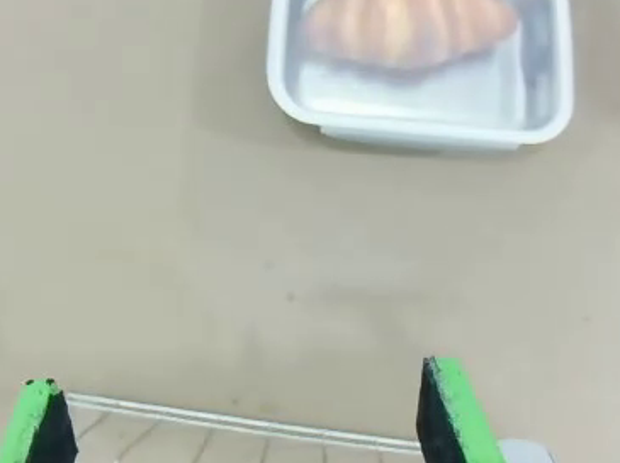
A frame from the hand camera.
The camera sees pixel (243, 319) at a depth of 0.421m.
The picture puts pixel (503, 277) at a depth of 0.411m.
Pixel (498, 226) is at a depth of 0.415m.
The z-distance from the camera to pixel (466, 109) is 0.424m.
